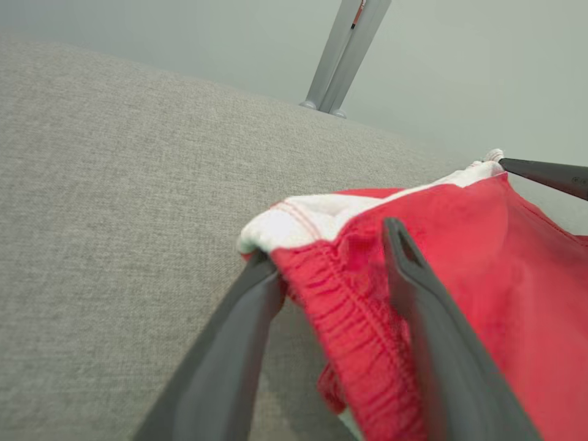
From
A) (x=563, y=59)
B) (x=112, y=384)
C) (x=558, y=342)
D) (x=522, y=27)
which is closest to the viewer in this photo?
(x=112, y=384)

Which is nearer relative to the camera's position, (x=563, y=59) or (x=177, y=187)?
(x=177, y=187)

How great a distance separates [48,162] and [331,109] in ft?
1.77

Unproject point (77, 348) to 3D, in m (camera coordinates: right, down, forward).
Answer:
(-0.070, 0.042, 0.104)

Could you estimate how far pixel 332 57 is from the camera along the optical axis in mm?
528

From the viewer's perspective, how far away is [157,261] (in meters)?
0.13

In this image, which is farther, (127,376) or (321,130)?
(321,130)

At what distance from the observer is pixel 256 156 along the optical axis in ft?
0.65

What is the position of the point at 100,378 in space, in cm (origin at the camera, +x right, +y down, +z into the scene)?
(-6.1, 5.0, 10.1)

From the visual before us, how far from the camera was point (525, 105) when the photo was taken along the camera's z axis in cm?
61.9

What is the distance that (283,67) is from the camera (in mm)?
535

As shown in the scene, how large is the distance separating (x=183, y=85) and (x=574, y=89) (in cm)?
83.6

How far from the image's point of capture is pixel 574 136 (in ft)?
2.29

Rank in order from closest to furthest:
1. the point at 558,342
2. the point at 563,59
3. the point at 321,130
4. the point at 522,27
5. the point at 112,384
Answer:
the point at 112,384 → the point at 558,342 → the point at 321,130 → the point at 522,27 → the point at 563,59

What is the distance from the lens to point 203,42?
1.629ft

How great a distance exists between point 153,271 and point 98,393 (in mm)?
44

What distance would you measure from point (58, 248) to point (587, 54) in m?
0.90

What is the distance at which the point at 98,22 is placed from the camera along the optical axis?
464mm

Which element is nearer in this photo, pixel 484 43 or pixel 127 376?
pixel 127 376

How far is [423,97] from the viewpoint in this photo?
59.3 centimetres

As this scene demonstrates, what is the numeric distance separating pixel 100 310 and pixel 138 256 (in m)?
0.02

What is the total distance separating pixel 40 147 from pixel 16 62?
0.09m

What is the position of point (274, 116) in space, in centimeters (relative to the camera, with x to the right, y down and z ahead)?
(-1.6, -8.7, 25.1)
